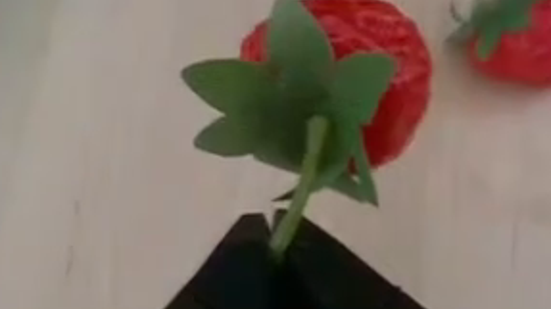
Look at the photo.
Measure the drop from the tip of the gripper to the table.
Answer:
3.8 in
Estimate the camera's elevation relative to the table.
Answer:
8.2 in
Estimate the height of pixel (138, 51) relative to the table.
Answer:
0.0 in
